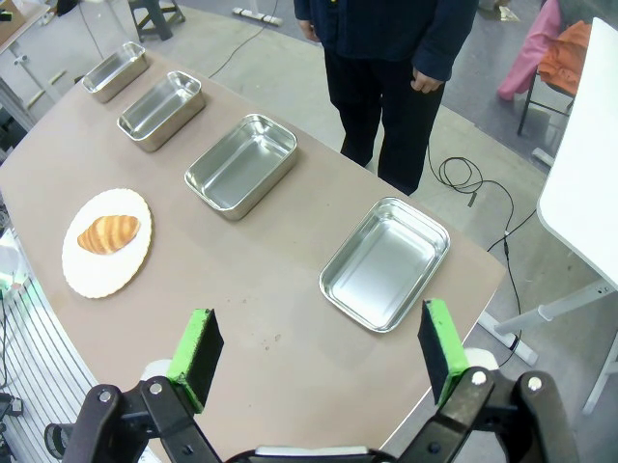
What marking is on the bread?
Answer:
The bread has lighter and darker stripes across it.
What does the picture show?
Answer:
A gripper is above a tan table holding metal trays and a plate of bread, with a person standing on the far side.
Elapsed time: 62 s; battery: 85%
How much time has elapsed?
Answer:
62 seconds have elapsed.
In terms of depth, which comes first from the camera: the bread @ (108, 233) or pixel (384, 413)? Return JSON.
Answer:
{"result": "pixel (384, 413)"}
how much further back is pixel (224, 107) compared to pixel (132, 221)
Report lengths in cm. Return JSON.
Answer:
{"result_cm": 11.4}
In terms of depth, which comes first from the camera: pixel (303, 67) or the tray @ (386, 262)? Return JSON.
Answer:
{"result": "tray @ (386, 262)"}
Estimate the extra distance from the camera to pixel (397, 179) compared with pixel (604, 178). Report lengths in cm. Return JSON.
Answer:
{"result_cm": 79.0}
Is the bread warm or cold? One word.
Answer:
Unknown
